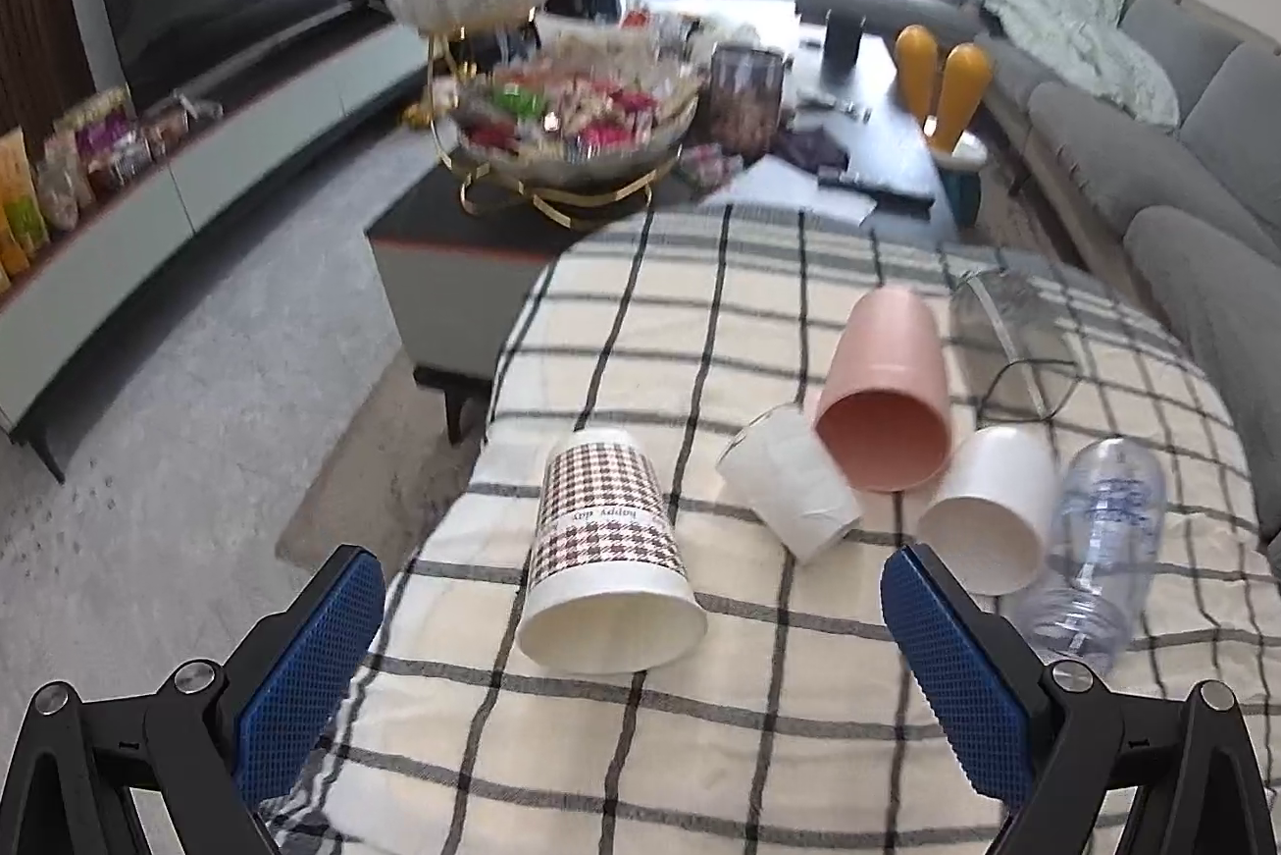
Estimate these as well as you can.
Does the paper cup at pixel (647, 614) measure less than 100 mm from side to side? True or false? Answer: true
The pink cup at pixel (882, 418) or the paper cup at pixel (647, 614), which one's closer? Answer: the paper cup
